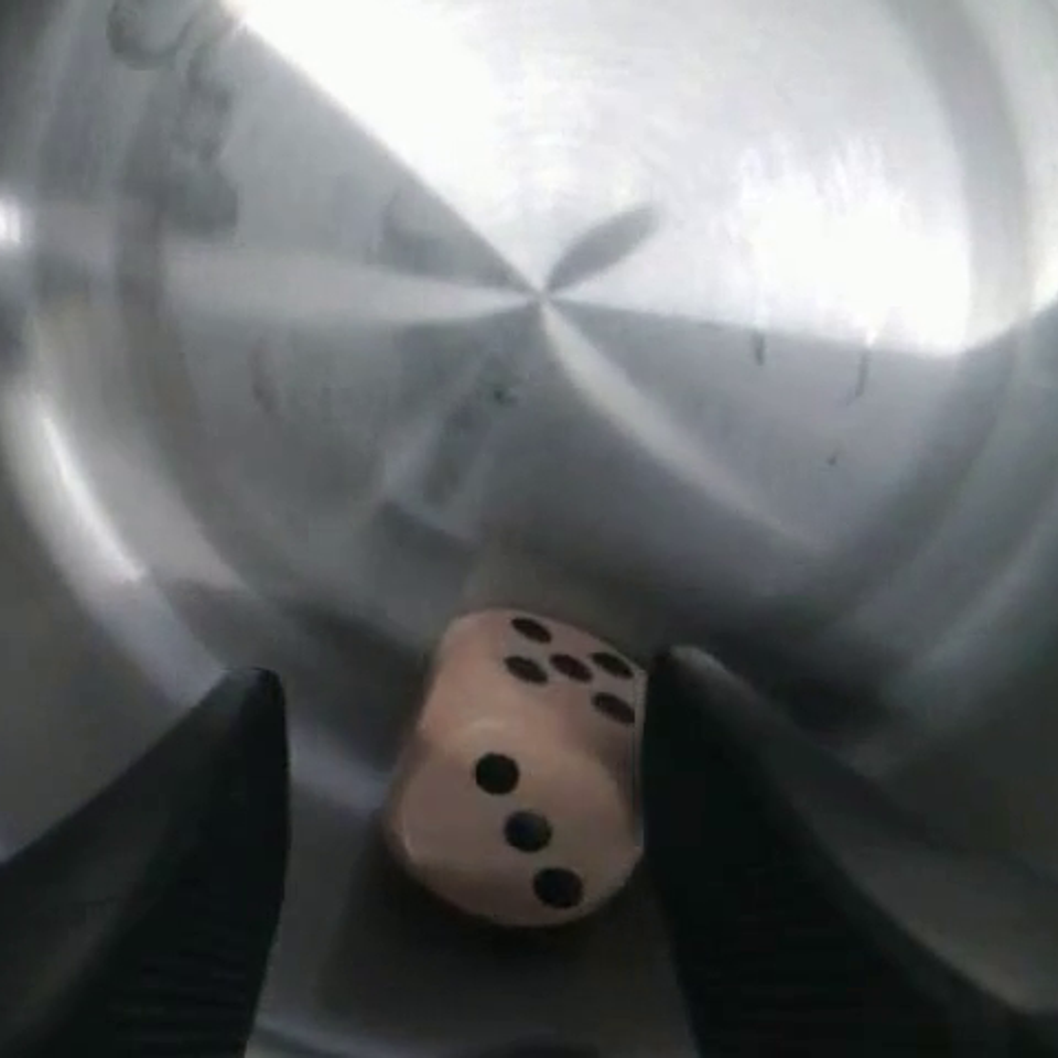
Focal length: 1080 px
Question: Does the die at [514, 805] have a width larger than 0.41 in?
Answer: Yes.

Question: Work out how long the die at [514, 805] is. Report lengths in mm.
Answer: 38 mm.

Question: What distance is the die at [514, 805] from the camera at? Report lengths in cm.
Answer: 12.2 cm.

